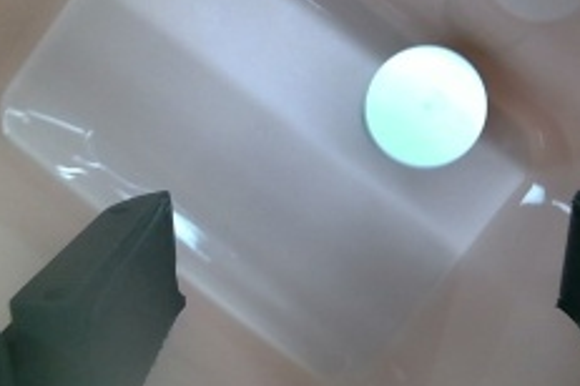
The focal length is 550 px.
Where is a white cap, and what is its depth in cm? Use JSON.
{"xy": [423, 109], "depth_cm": 17.9}
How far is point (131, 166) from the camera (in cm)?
24.2
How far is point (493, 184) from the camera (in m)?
0.23
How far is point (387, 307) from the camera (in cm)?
24.1
